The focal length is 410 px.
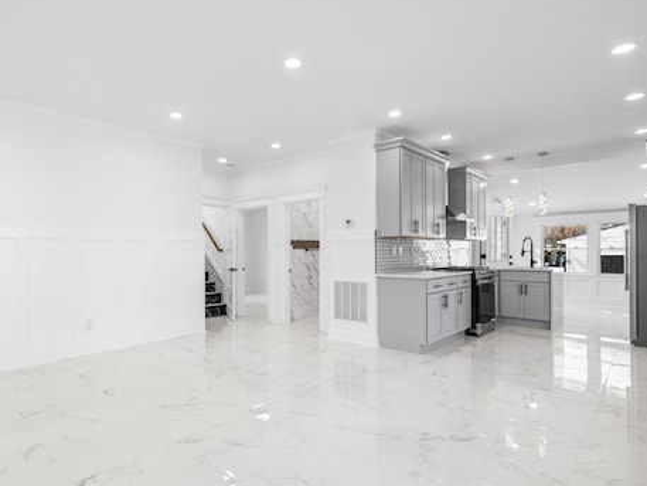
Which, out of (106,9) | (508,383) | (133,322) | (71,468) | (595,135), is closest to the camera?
(71,468)

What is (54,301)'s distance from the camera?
4326mm

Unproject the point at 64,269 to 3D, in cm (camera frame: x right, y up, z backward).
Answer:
(-306, -32, -444)

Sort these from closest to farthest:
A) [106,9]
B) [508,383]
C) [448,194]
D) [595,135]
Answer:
[106,9], [508,383], [595,135], [448,194]

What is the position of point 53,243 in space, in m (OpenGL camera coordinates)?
(-3.13, 0.00, -4.35)

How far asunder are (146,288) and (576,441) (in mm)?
4761

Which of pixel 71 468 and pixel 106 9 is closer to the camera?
pixel 71 468

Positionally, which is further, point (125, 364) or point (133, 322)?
point (133, 322)

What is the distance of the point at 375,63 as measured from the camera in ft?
12.1

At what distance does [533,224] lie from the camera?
39.6ft

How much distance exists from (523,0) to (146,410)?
3941 mm

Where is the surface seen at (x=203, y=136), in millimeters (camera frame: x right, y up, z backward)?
(-1696, 1474, -5568)

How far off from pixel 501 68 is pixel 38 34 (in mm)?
3837

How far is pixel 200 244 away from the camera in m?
5.99

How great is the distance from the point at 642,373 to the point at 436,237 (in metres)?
2.73

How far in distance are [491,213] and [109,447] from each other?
11.0 metres

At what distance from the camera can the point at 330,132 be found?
5.62 m

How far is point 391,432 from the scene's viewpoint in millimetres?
2829

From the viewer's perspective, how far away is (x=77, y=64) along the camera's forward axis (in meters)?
3.35

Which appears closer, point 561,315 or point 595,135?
point 595,135

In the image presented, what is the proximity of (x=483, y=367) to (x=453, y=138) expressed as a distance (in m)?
3.18

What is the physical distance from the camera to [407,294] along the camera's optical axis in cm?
525

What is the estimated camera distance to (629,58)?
3877mm
